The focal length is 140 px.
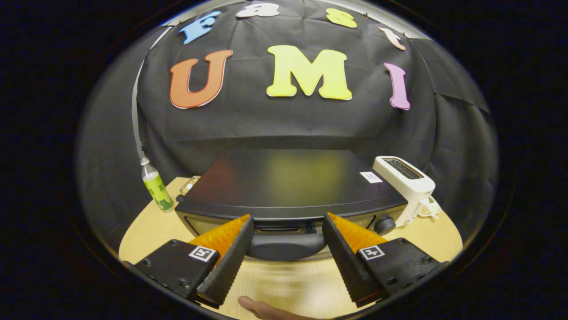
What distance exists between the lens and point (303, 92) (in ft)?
1.561

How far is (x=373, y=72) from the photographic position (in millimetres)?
437

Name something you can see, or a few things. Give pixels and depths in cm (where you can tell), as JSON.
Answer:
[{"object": "green label", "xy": [156, 186]}, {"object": "white slot toaster", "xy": [408, 182], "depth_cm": 23.4}, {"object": "black toaster oven", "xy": [288, 182], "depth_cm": 20.1}, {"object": "dark curved handle", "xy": [286, 246], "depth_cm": 11.4}, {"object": "wooden table", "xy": [146, 231]}]

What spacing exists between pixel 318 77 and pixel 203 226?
0.621 m

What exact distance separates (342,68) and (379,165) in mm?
482

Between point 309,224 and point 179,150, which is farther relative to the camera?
point 179,150

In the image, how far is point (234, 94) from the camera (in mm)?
450

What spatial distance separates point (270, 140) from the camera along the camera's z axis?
1.669 feet

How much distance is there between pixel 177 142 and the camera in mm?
471

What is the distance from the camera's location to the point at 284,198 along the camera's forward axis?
0.549 ft

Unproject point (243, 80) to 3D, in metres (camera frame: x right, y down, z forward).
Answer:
(-0.170, -0.358, 0.436)

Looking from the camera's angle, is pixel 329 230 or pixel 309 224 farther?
pixel 309 224

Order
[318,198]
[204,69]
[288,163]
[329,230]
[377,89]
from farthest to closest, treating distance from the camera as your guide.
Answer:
[377,89]
[204,69]
[288,163]
[318,198]
[329,230]

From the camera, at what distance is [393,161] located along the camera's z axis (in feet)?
1.153

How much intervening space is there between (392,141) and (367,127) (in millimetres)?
200

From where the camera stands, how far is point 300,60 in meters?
0.430

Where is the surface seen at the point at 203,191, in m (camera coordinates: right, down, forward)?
(-0.117, 0.046, 0.168)

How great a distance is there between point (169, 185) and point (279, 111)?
589 millimetres
